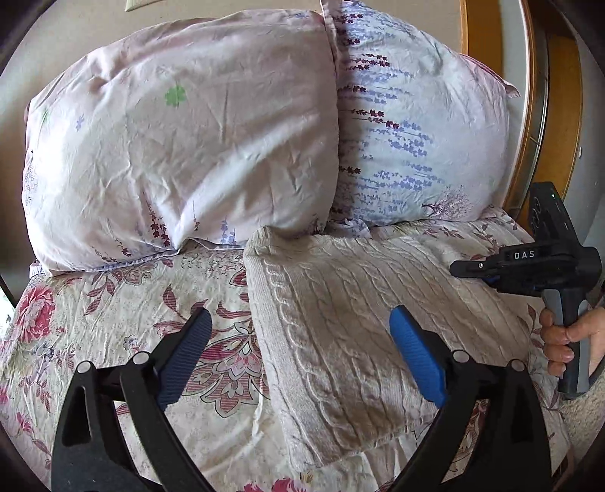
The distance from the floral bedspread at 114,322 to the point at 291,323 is 21 centimeters.
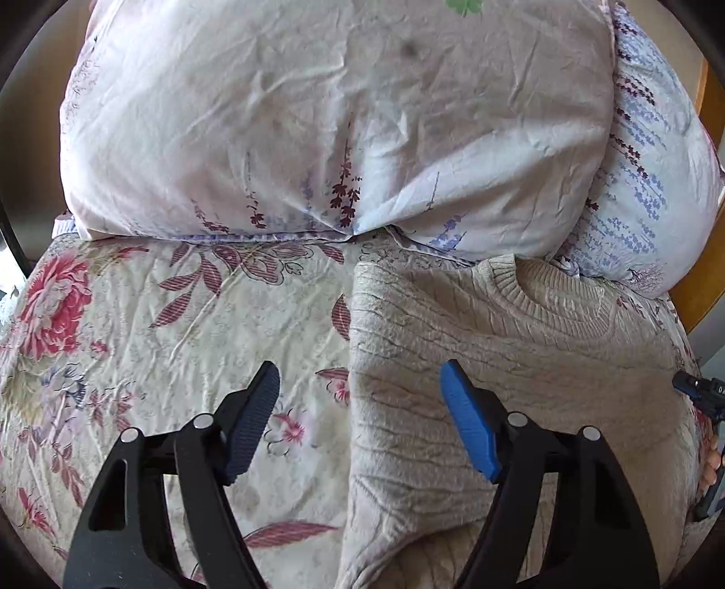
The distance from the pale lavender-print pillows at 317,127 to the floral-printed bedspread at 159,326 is 16 centimeters.
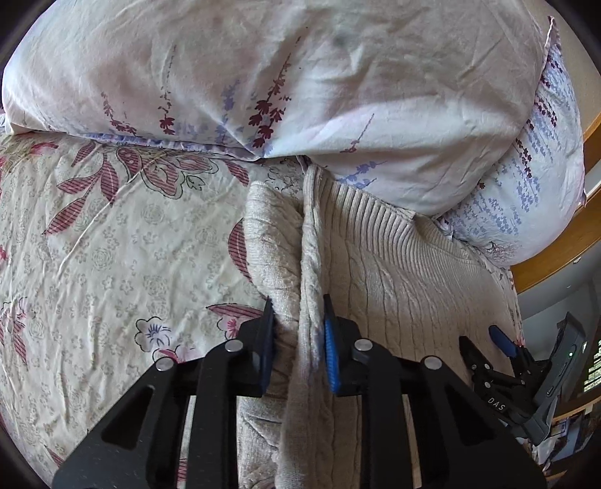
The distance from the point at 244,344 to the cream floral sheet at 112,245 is 9 centimeters.
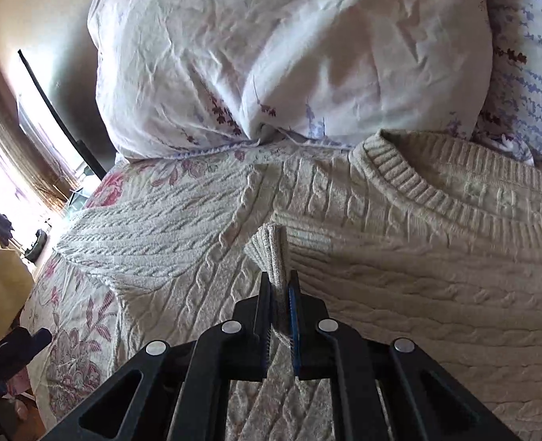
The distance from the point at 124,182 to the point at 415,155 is 39 centimeters.
